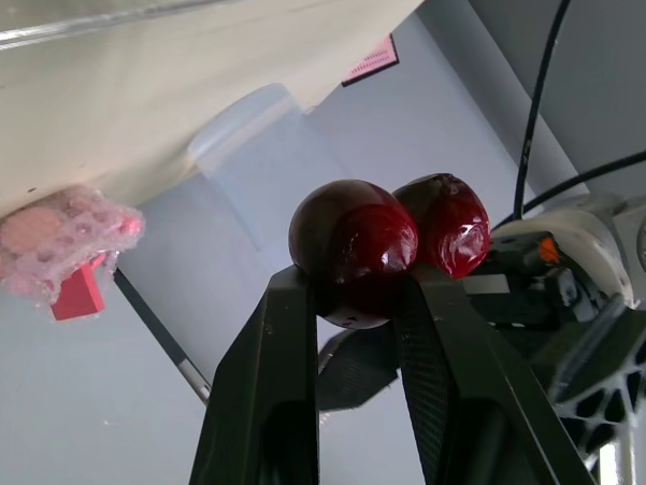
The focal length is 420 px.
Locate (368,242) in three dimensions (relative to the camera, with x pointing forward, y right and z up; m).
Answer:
(0.083, 0.009, 0.000)

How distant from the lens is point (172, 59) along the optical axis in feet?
0.994

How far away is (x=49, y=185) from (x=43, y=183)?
0.57 inches

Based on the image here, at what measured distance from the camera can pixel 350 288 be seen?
0.086 metres

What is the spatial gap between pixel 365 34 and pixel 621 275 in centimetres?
55.2

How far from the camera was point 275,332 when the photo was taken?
6.9 centimetres

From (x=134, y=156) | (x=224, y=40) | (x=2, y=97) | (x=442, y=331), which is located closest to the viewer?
(x=442, y=331)

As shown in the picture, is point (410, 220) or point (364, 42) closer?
point (410, 220)

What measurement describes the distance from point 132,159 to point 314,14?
0.237 metres

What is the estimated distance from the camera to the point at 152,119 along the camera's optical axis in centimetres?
37.7

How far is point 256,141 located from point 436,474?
483 millimetres

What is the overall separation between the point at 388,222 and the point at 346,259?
0.011 metres

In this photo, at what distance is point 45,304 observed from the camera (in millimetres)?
341

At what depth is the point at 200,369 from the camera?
0.709 metres

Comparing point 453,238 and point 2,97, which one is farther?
point 2,97

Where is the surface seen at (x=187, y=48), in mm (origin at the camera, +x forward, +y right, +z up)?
(305, -100, 142)

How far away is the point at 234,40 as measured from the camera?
13.54 inches

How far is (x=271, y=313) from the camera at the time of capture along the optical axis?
73 millimetres

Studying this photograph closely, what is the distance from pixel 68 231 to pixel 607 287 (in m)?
0.383

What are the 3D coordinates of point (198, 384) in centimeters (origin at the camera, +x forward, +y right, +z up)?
(68.0, -20.3, -23.1)

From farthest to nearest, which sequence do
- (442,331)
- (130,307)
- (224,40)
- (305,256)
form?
1. (130,307)
2. (224,40)
3. (305,256)
4. (442,331)

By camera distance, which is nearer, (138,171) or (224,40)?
(224,40)

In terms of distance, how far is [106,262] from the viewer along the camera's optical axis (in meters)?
0.400
